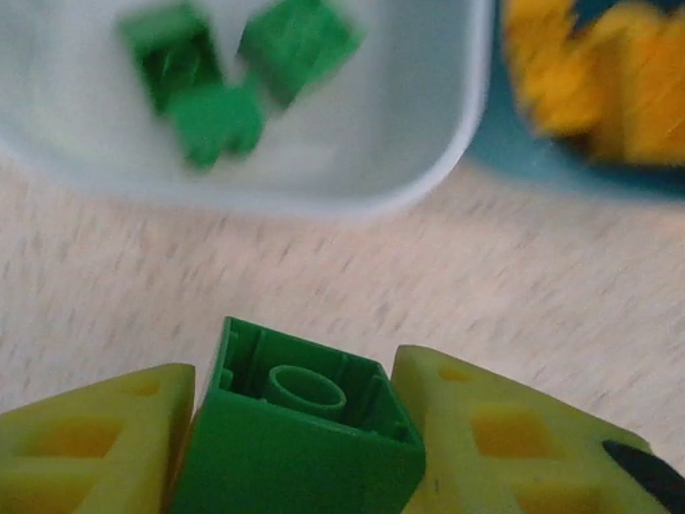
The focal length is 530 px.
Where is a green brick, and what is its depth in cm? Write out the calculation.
Location: (300, 450)
Endpoints: (198, 414), (420, 480)
Size in pixels = √((420 − 198)² + (480 − 414)²) = 232 px
Real size ≈ 3.0 cm
Depth = focal length × real size / size in pixels = 530 × 3.0 / 232 = 6.9 cm
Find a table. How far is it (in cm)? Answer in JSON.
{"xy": [11, 299], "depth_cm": 19.6}
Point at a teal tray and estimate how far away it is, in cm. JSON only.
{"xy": [563, 167], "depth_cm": 17.9}
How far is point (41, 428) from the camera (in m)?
0.067
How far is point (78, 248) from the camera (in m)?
0.202
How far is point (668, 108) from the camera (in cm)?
19.6
